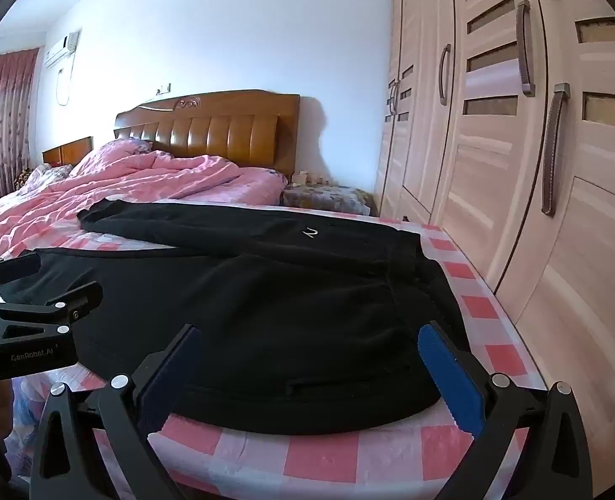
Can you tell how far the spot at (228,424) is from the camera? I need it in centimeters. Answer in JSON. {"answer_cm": 17.6}
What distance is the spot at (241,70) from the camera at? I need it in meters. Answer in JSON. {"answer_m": 1.615}
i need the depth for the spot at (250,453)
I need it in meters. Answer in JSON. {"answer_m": 0.159}
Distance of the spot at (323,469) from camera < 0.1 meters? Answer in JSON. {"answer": false}
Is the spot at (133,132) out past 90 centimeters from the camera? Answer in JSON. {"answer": true}
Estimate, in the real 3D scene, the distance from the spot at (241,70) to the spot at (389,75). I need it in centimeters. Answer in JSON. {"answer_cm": 110.3}
